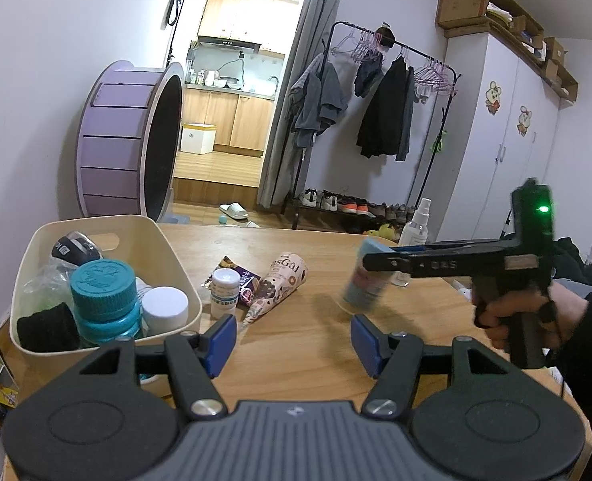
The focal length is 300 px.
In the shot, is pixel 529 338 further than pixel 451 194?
No

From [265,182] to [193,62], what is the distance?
7.562 feet

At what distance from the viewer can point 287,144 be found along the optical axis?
6.250 feet

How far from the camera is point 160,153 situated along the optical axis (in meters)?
1.536

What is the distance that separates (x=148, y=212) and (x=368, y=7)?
2.079 metres

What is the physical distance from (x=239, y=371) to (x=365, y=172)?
2.149m

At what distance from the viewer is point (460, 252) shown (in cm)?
21.0

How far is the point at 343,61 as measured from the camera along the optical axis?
1.808 metres

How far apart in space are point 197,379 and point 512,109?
256.7cm

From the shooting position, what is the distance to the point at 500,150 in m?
1.812

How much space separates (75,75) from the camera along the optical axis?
0.776 m

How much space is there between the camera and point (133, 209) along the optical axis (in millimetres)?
973

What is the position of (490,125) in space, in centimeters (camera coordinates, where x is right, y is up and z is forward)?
(140.8, 84.4, 171.5)

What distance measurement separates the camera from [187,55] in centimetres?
277.5

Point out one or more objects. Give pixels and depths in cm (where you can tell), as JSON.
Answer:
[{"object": "purple snack packet", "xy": [246, 292]}, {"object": "paper cone wrapper", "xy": [280, 286], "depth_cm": 31.2}, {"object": "white pill bottle", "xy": [225, 292], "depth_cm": 26.5}, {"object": "teal-capped bottle", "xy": [104, 298], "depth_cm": 13.5}, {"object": "jar", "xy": [364, 282], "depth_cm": 28.5}, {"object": "cream container", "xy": [98, 222], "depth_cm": 26.7}]

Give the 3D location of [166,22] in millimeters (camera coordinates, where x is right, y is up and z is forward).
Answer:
(-947, 1618, 1612)

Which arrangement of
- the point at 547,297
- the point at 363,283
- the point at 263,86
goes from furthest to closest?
the point at 263,86 → the point at 363,283 → the point at 547,297

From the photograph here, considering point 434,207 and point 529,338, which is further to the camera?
point 434,207
